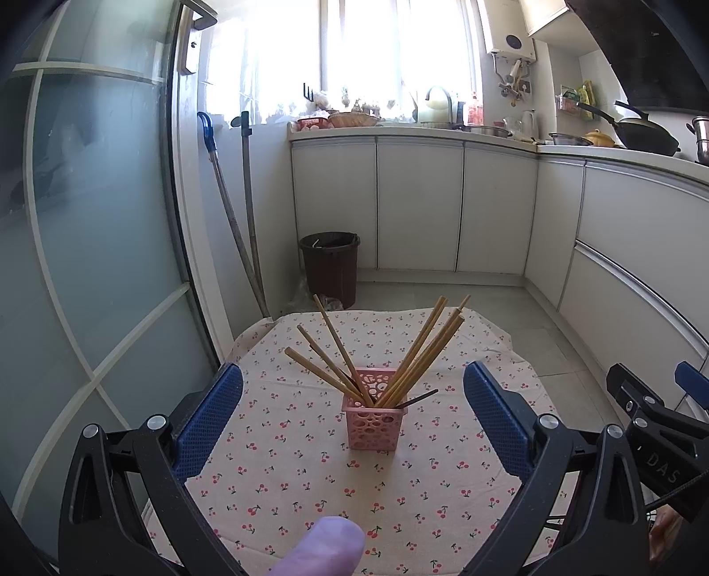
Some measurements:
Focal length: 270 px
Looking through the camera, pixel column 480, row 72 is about 1.230 m away.
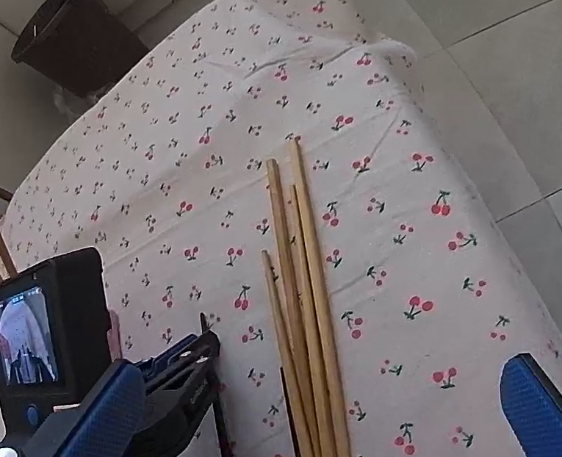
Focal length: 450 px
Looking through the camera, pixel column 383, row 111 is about 0.318 m away.
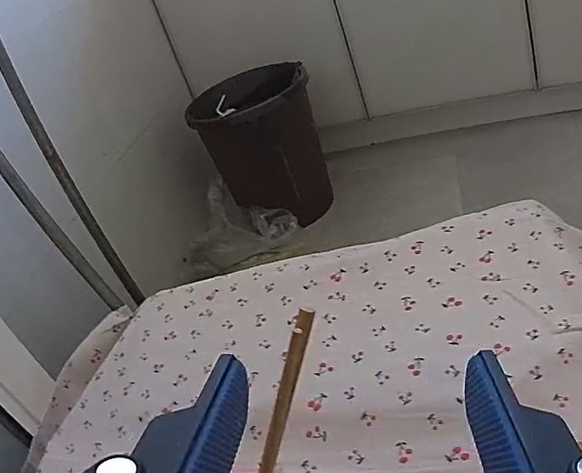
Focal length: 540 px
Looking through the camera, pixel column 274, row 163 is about 1.027 m away.
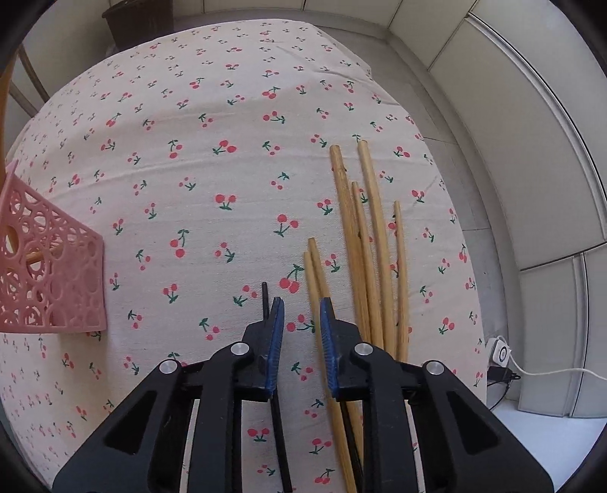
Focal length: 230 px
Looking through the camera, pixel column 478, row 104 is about 0.436 m away.
